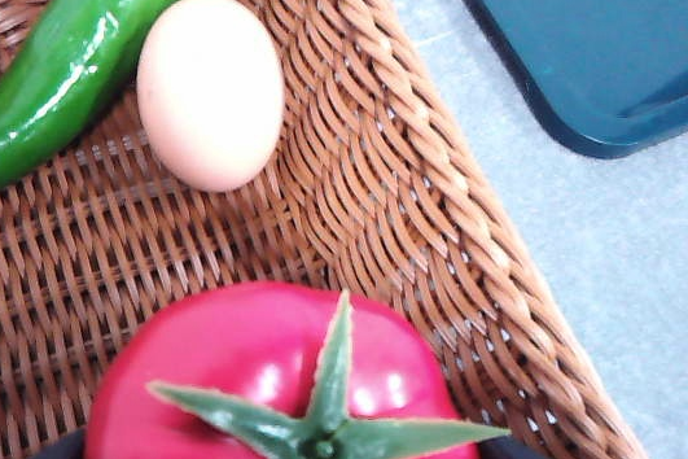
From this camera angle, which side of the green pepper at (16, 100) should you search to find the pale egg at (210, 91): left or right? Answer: Right
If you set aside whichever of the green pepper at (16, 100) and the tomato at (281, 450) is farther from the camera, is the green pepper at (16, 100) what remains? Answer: No
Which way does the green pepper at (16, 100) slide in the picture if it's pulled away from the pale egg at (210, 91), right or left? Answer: Left
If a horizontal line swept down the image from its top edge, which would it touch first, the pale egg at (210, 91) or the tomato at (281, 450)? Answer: The pale egg
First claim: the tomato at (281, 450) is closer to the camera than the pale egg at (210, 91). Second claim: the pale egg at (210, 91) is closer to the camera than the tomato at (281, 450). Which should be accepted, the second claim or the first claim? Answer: The first claim
